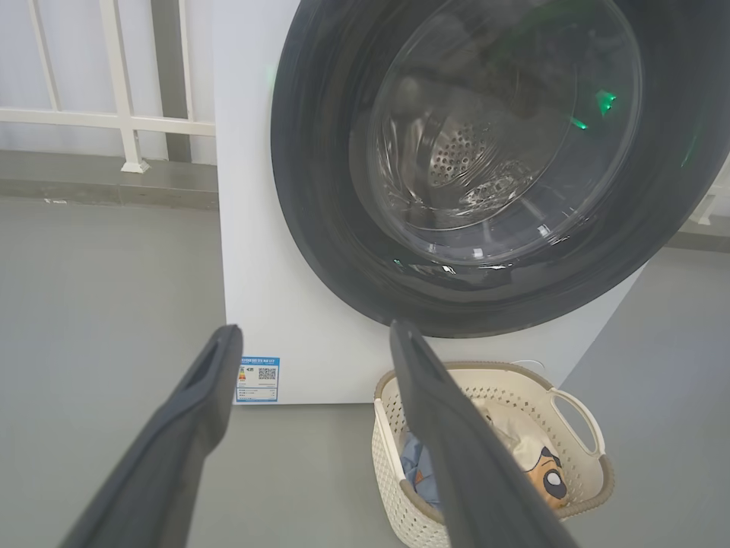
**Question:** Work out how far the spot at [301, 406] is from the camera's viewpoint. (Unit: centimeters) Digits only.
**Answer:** 63.5

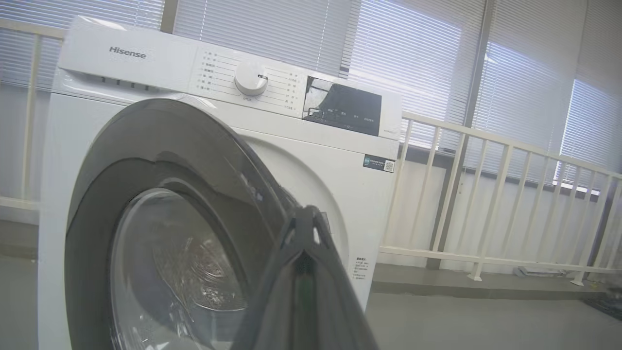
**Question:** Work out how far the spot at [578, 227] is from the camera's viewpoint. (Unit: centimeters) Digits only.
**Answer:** 148.4

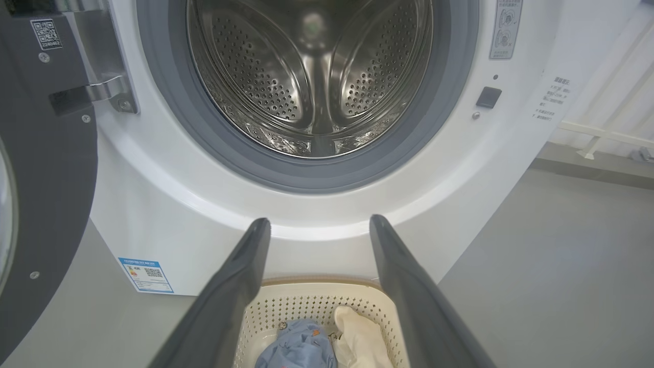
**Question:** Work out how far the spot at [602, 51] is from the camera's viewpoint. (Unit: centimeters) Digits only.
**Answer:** 23.9

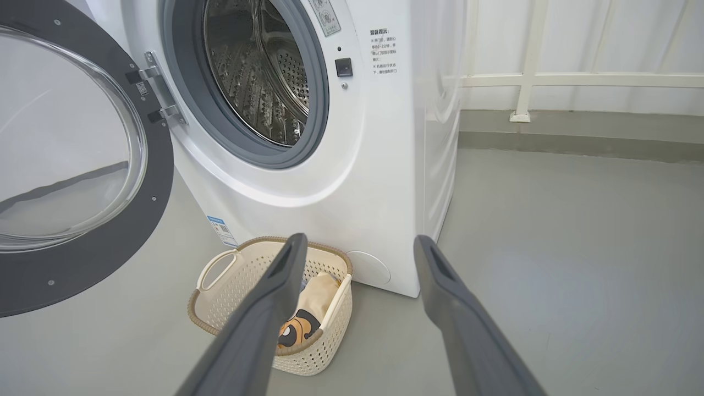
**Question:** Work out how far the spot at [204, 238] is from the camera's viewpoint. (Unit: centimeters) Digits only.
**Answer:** 86.9

